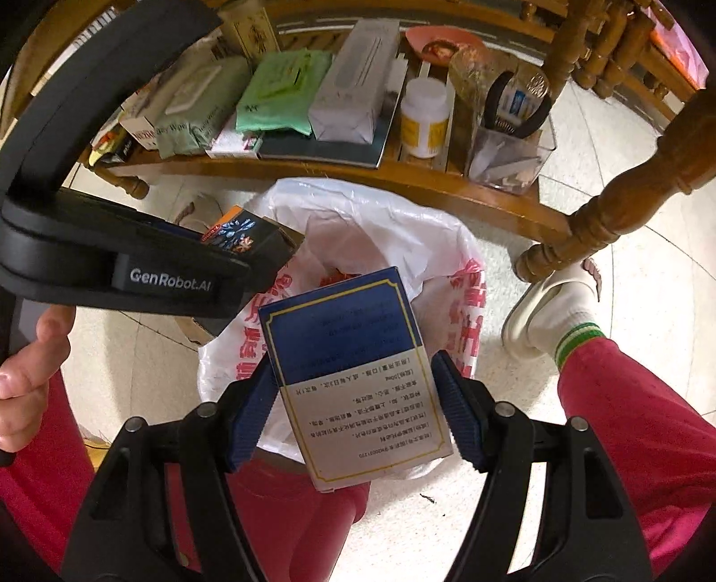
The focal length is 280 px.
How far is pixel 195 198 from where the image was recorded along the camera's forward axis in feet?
1.46

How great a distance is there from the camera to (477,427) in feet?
0.22

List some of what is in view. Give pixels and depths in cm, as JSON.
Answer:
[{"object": "blue-and-white box", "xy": [358, 376], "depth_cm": 10.0}]

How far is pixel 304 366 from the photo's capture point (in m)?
0.10

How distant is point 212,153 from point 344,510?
50.2 cm

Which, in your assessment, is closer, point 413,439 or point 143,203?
point 413,439

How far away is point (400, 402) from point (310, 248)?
0.805 feet

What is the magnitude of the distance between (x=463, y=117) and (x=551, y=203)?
288 mm

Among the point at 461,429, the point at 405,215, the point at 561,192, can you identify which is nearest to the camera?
the point at 461,429

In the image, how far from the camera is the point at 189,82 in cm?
27.0

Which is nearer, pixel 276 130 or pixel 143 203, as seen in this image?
pixel 276 130

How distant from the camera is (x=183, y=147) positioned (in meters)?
0.29

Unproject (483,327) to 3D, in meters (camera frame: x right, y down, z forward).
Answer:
(0.201, 0.064, 0.406)

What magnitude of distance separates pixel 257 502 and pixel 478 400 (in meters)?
0.28

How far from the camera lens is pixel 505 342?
389 millimetres

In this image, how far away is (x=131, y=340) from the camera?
47.7cm

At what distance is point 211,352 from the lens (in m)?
0.22

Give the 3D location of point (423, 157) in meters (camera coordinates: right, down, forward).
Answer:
(0.072, -0.143, 0.276)
